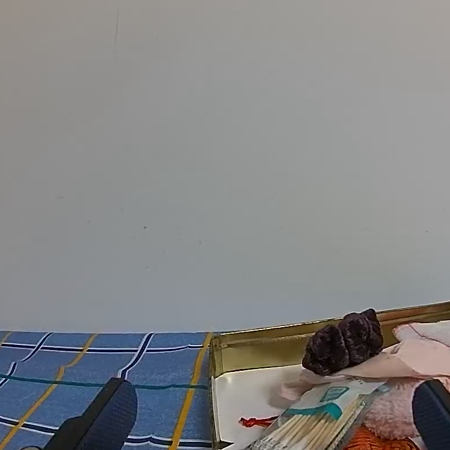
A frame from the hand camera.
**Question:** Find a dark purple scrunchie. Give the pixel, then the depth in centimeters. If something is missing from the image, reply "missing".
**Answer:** [344, 343], 20.8 cm

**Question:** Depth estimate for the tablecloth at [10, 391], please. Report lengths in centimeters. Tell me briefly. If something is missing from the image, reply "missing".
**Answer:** In camera coordinates, the tablecloth at [10, 391] has a depth of 28.9 cm.

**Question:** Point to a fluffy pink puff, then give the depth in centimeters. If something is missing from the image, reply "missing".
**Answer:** [390, 410], 19.4 cm

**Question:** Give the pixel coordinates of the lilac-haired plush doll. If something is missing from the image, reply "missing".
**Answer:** missing

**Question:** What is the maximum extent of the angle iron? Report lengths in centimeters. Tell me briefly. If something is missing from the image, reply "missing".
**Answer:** missing

